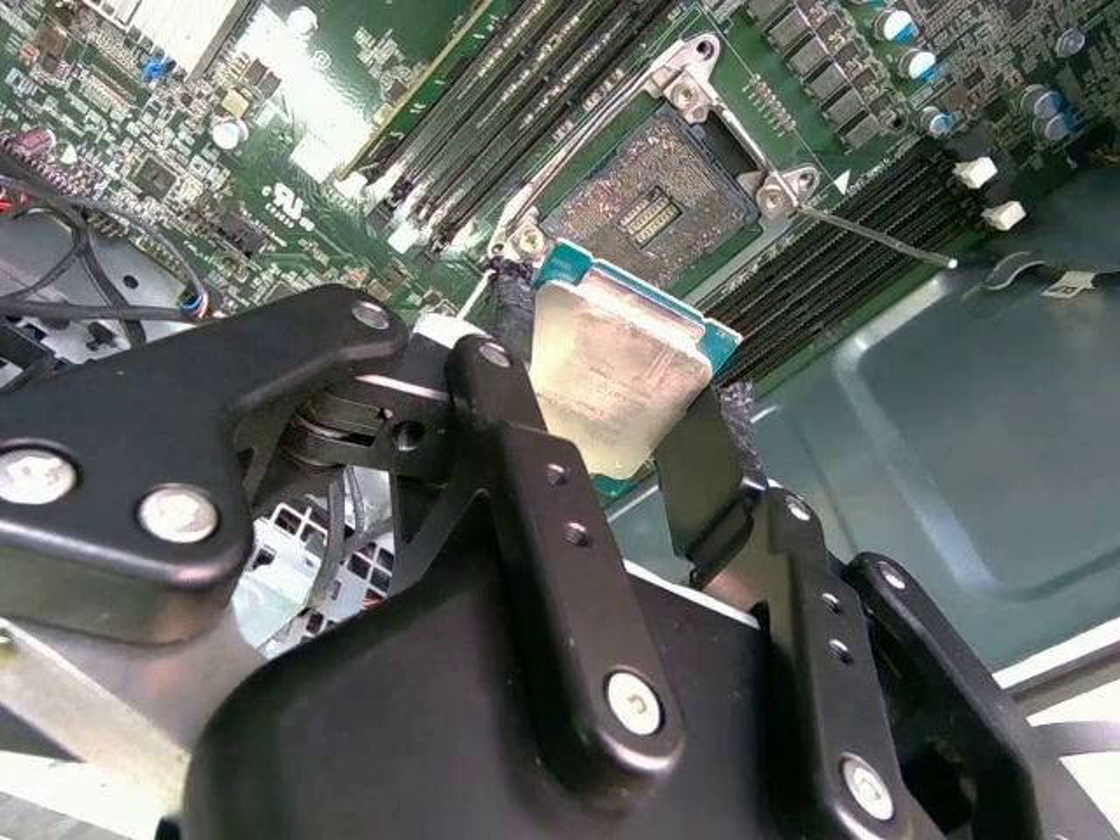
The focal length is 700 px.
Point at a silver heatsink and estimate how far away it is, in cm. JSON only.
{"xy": [188, 30], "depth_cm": 20.8}
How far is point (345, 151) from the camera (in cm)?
23.4
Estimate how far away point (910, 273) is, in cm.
25.5
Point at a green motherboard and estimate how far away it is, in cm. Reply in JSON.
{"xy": [363, 144], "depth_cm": 23.2}
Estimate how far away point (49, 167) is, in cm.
23.8
